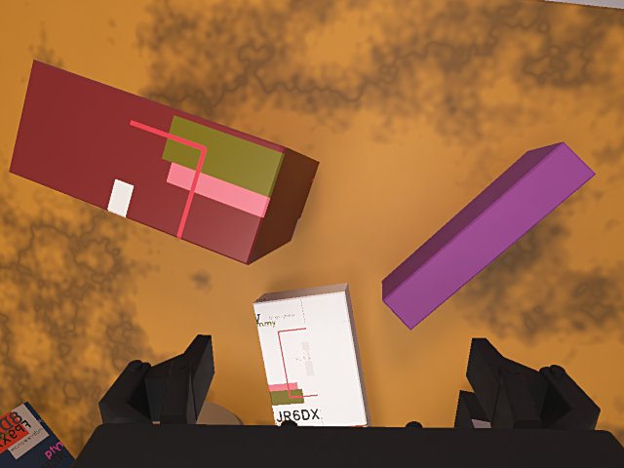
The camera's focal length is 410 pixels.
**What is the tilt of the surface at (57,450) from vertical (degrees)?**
0

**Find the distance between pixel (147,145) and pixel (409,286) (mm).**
122

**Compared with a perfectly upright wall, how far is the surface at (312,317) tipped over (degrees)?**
90

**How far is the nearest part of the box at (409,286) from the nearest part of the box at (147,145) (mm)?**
54

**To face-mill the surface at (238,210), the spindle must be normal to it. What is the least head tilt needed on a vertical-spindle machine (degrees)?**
0

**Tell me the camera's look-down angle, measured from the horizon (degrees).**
79

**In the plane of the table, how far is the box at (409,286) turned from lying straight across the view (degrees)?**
44

